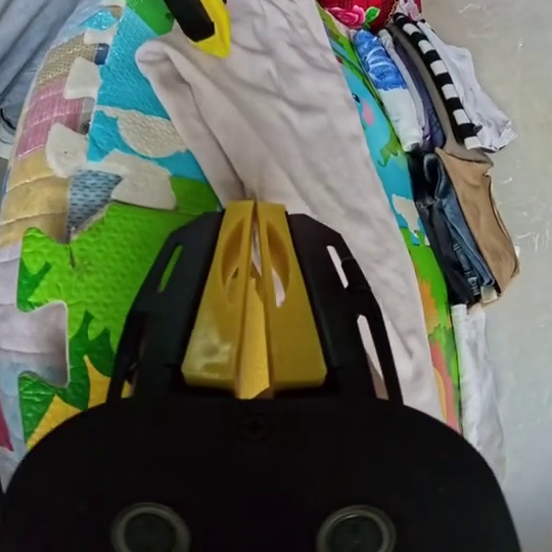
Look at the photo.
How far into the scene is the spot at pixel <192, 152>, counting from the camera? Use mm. 244 mm
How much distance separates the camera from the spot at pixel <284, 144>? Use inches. 12.4 in
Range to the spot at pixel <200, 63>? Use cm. 26.4 cm
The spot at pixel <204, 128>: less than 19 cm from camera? no
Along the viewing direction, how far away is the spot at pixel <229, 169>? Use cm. 27.4 cm
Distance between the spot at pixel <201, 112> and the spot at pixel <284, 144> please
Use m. 0.105 m
